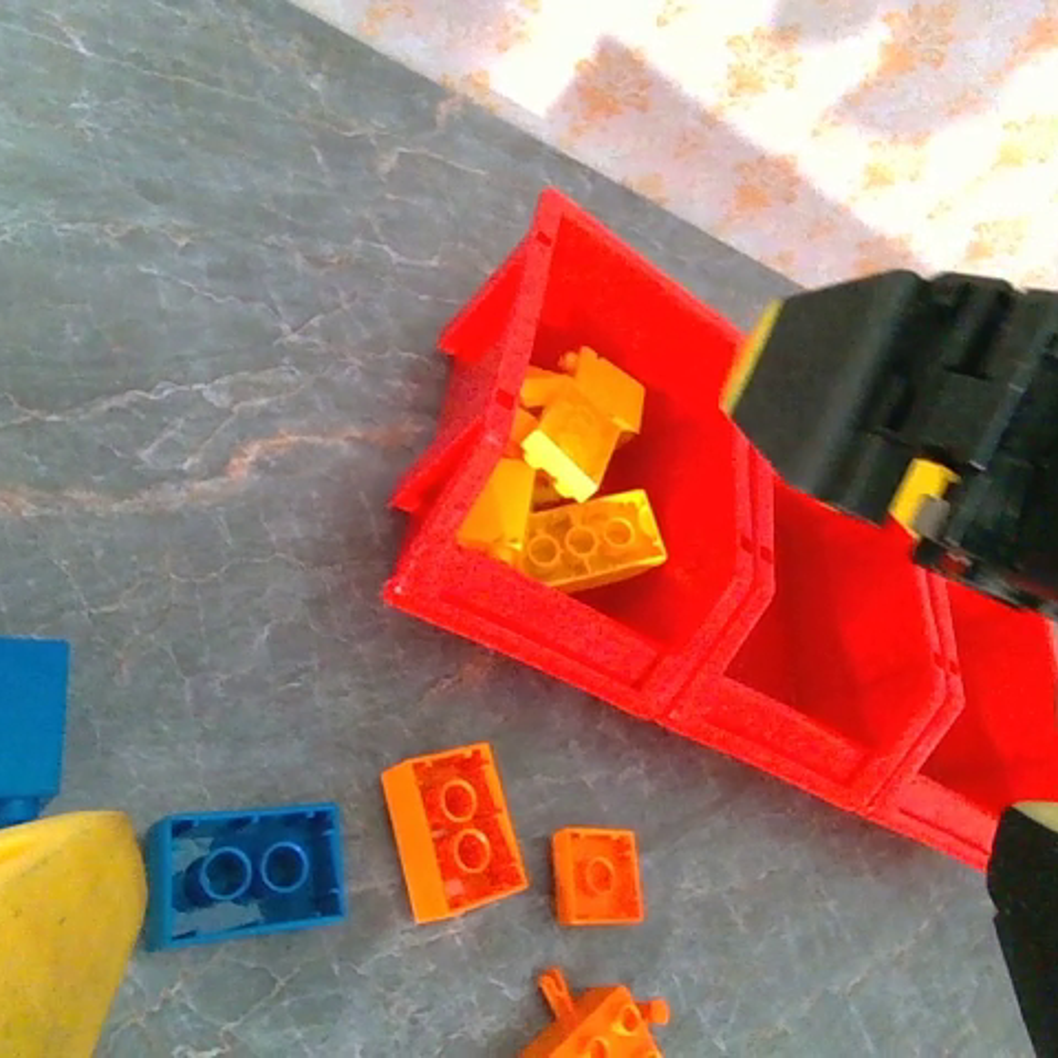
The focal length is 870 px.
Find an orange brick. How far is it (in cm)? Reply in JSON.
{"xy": [455, 836], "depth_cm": 27.1}
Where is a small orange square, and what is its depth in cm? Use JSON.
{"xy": [596, 860], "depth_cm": 31.2}
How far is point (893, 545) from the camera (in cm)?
42.7
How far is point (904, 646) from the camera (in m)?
0.392
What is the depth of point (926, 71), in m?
0.553
